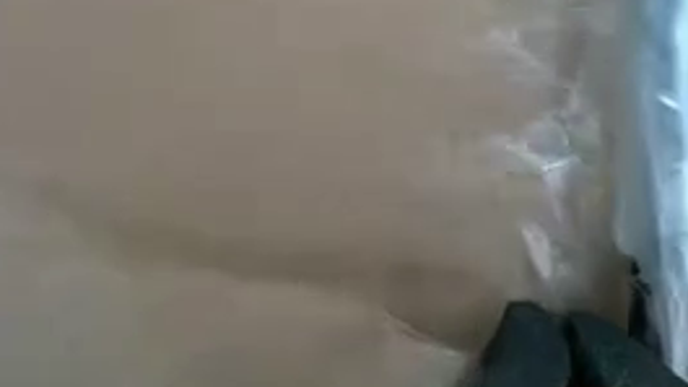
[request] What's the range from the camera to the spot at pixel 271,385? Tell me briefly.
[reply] From the lens, the spot at pixel 271,385 is about 144 mm away.
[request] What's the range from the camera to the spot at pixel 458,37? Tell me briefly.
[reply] From the lens, the spot at pixel 458,37 is about 153 mm away.
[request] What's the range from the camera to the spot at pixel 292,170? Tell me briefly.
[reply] From the lens, the spot at pixel 292,170 is about 154 mm away.
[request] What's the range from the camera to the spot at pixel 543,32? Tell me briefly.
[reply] From the lens, the spot at pixel 543,32 is about 148 mm away.
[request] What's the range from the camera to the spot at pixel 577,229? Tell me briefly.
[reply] From the lens, the spot at pixel 577,229 is about 135 mm away.
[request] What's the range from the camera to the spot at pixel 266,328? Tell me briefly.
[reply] From the lens, the spot at pixel 266,328 is about 148 mm away.
